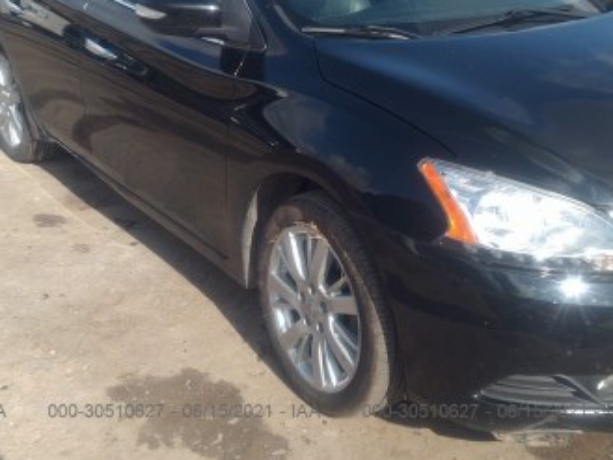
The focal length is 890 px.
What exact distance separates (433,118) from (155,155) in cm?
147

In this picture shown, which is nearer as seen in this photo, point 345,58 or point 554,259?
point 554,259

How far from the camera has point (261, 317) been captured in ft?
11.8

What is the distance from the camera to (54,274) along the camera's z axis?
13.4ft

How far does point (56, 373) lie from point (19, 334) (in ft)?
1.18

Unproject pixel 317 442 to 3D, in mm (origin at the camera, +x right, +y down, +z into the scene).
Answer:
(39, 689, 2934)

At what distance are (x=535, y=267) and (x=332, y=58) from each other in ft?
3.20

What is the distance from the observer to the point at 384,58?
9.23ft

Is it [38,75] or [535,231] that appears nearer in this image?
[535,231]

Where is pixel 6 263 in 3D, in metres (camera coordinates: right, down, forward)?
(-1.38, 0.15, 4.19)

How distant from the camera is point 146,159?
372 centimetres

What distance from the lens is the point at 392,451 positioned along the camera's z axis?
288cm

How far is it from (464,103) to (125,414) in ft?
5.14

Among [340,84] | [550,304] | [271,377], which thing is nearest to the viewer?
[550,304]

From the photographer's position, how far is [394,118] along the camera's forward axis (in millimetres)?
2571

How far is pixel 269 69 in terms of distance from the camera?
9.66ft

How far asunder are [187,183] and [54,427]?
3.29 ft

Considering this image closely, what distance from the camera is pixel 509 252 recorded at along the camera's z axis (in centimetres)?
233

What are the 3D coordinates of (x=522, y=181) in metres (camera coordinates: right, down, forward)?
(0.58, -0.13, 2.36)

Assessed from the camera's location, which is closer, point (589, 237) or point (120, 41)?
point (589, 237)

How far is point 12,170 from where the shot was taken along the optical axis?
17.4 feet

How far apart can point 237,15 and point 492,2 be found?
1039 mm

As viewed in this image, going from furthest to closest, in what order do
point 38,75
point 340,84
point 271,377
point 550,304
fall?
point 38,75 → point 271,377 → point 340,84 → point 550,304
